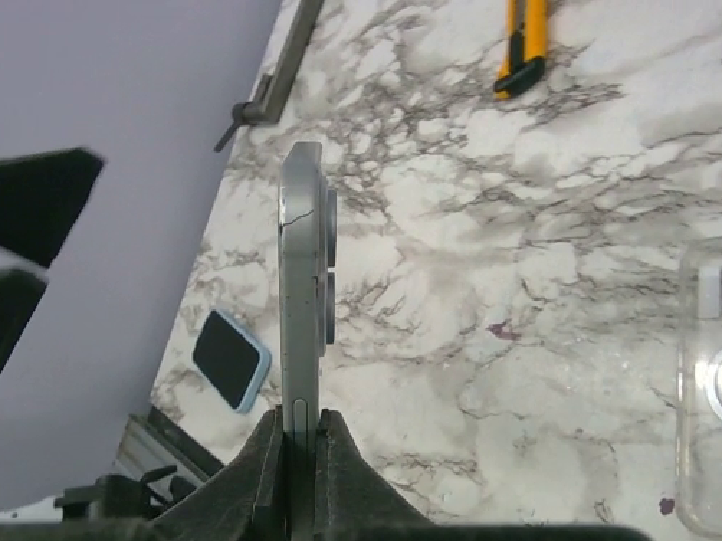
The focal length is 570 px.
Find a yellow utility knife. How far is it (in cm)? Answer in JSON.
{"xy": [522, 28], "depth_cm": 41.9}
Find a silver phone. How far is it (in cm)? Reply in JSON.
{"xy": [305, 197], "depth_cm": 10.9}
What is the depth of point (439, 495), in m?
0.394
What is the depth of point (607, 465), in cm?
31.5
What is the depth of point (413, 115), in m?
0.512
